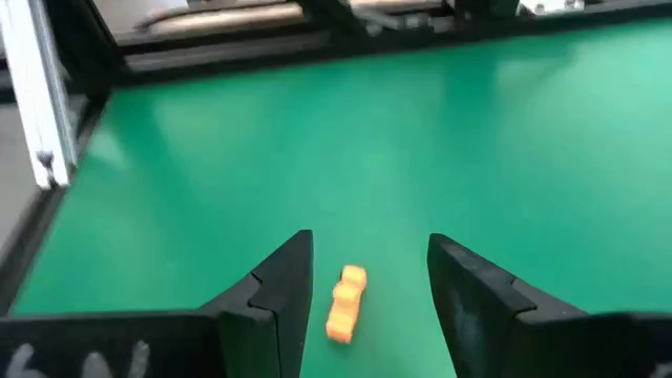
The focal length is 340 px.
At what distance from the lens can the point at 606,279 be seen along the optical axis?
0.171 m

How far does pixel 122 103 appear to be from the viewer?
284 mm

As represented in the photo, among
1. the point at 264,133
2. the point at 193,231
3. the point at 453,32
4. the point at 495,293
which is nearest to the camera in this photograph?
the point at 495,293

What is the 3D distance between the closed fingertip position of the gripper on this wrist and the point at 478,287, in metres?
0.043

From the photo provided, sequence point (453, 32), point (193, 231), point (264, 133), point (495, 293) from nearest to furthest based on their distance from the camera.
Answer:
point (495, 293) → point (193, 231) → point (264, 133) → point (453, 32)

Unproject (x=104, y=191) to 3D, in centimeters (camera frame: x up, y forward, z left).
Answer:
(-0.1, 22.2, 15.4)

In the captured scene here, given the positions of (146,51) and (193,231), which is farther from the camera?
(146,51)

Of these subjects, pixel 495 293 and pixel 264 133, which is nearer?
pixel 495 293

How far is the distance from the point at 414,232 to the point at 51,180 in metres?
0.240

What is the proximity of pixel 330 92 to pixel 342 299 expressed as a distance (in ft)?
0.587

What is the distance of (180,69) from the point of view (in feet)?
0.970

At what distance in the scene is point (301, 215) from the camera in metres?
0.203

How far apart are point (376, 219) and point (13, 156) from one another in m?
0.264

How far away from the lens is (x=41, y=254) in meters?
0.193

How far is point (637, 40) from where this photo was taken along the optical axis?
312 mm

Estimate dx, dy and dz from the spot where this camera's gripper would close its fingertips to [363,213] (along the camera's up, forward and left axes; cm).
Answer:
(0.5, 9.3, -0.5)

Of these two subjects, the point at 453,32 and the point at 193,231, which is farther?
the point at 453,32

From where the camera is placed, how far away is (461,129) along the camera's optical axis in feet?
0.803

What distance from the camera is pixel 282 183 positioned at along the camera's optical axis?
219 mm

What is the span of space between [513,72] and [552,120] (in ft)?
0.204

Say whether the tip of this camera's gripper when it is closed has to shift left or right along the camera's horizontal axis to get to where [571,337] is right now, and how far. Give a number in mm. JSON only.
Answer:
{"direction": "right", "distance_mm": 22}

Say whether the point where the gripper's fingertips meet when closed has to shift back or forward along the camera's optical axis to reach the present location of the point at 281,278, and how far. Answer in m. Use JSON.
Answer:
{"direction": "back", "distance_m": 0.036}

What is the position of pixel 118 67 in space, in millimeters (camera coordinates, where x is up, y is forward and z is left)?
(105, 288, 188)

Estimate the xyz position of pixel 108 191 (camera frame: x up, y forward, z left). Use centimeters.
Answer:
(-0.1, 22.2, 15.1)

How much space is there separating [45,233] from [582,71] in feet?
1.346

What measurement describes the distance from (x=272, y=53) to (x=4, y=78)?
0.707ft

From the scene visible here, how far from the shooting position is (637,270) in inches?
6.85
